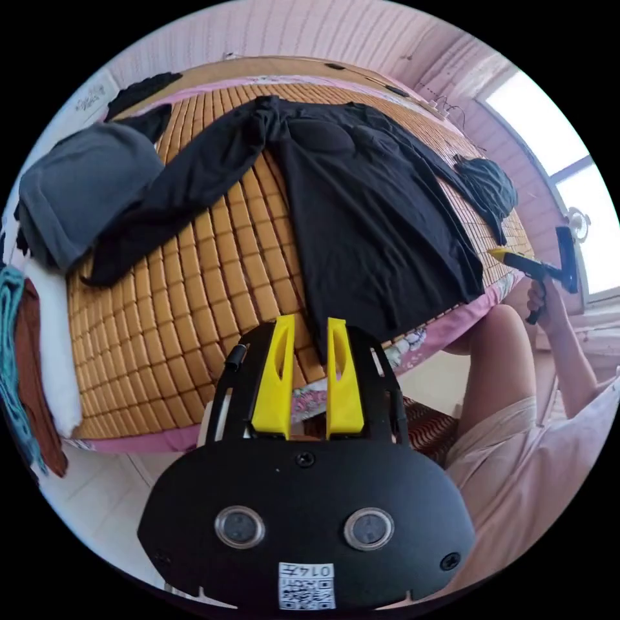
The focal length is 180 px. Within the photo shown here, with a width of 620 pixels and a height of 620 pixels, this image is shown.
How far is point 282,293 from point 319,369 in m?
0.09

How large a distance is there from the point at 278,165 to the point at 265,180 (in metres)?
0.04

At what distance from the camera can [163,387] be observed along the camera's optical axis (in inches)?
6.09

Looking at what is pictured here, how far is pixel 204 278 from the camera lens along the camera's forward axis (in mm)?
177

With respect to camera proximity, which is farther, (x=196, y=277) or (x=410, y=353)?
(x=410, y=353)

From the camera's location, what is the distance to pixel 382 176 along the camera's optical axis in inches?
9.75

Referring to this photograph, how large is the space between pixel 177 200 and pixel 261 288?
176 millimetres

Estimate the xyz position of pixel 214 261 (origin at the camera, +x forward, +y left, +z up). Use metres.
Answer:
(0.181, 0.110, 0.060)

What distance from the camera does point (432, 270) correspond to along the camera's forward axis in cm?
24.5

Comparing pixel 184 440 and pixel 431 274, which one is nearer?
pixel 184 440

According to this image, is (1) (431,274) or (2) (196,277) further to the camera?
(1) (431,274)

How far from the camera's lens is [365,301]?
8.38 inches

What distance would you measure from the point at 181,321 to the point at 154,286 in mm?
58

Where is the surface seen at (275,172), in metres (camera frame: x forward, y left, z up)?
(0.208, 0.054, 0.203)

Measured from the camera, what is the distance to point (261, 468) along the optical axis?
4.2cm

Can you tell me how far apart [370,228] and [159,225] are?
0.913 feet

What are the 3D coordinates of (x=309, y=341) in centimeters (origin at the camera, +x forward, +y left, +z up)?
(19.8, 0.4, -2.9)

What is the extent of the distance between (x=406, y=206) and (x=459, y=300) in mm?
183

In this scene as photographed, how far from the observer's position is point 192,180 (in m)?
0.18

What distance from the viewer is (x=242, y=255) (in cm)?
18.9

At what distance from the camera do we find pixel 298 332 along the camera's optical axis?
196 millimetres
